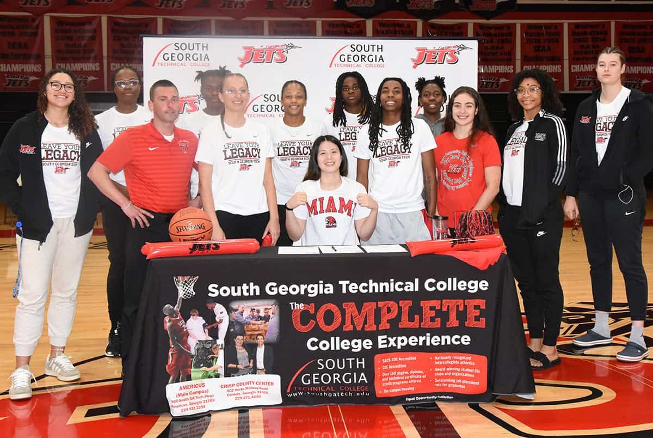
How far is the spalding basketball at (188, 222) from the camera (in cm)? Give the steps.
Edges: (168, 225), (212, 225)
Physical size ≈ 23.2 cm
Size in the image = 212 - 168 = 44 px
Focal length ≈ 640 px
Distance = focal length × physical size / size in the image = 640 × 23.2 / 44 = 337.5 cm
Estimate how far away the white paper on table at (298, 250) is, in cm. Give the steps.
Edges: (278, 250), (319, 250)
Physical size ≈ 21.2 cm
Size in the image = 319 - 278 = 41 px
Distance = focal length × physical size / size in the image = 640 × 21.2 / 41 = 330.9 cm
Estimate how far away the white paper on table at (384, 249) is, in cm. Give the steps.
Edges: (363, 249), (405, 248)
Physical size ≈ 21.7 cm
Size in the image = √((405 - 363)² + (249 - 248)²) = 42 px
Distance = focal length × physical size / size in the image = 640 × 21.7 / 42 = 330.7 cm
